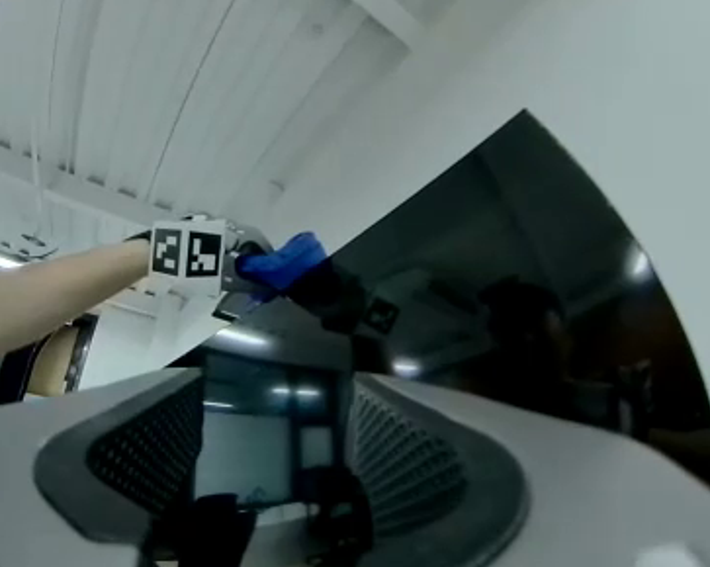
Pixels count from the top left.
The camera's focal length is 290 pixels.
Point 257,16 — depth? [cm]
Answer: Its depth is about 88.4 centimetres.
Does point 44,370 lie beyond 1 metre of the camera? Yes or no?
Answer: yes
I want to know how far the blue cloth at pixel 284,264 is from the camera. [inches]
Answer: The camera is 16.7 inches from the blue cloth at pixel 284,264.
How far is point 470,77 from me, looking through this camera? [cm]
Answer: Point 470,77 sits about 81.1 centimetres away.
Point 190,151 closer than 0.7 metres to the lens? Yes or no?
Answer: no
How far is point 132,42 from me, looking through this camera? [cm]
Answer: 79.5 centimetres.
